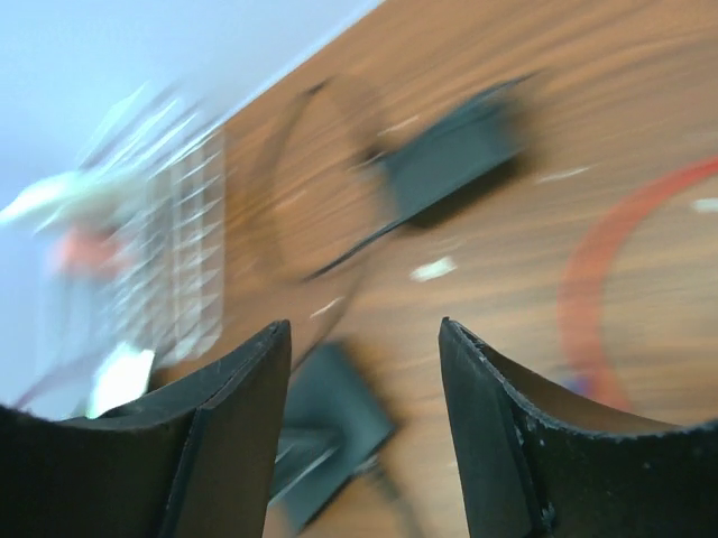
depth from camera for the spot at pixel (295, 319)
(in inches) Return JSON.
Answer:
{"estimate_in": 17.5}
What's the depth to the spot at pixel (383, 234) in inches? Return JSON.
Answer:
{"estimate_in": 14.8}
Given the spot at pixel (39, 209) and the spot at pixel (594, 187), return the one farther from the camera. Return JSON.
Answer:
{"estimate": "spot at pixel (39, 209)"}
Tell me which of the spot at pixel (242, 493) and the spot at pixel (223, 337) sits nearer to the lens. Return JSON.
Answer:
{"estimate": "spot at pixel (242, 493)"}
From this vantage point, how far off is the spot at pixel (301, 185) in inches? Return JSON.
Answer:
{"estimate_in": 17.7}
